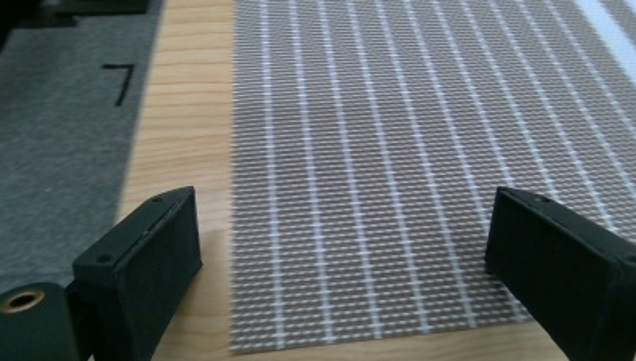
Quick one: point (390, 113) nearer the lens than point (497, 278)?
[a] Yes
[b] No

b

what is distance between point (468, 201) and point (162, 206)
[a] 5.7 cm
[b] 8.8 cm
[c] 3.7 cm

b

Which is further into the scene, point (53, 12) or point (375, 284)?
[a] point (375, 284)
[b] point (53, 12)

b

